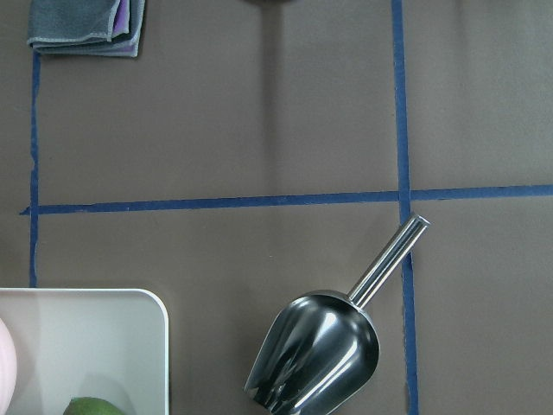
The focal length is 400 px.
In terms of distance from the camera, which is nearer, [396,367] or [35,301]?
[396,367]

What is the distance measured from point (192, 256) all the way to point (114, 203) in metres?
0.106

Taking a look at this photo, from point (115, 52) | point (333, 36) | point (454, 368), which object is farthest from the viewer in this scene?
point (115, 52)

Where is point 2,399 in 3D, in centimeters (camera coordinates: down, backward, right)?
(18.5, -38.1, -26.5)

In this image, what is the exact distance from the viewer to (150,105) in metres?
0.437

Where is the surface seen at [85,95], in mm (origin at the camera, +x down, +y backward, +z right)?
(-125, -449, -216)

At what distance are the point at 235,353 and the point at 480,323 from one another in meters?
0.240

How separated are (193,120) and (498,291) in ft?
1.142

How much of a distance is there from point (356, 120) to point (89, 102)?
0.296 metres

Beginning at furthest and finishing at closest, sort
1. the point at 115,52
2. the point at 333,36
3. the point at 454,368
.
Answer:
the point at 115,52 > the point at 333,36 > the point at 454,368

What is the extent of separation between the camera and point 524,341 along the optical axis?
1.211 feet

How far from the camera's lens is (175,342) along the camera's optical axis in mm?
420

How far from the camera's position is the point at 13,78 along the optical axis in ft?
1.524

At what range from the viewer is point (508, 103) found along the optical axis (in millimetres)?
381

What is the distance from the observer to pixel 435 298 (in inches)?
15.07

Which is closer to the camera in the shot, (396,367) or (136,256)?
(396,367)

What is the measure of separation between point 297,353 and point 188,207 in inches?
7.27

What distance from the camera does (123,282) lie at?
0.432 metres

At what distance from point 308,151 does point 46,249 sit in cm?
31.2

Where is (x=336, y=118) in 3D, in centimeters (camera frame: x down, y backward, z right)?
(-8.9, -40.5, 6.0)

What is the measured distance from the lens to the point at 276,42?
0.418 m

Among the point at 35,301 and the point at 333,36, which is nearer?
the point at 333,36

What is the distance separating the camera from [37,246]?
45.0 centimetres
